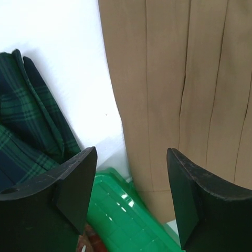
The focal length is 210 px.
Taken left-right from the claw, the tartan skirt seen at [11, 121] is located 0.16 metres left.
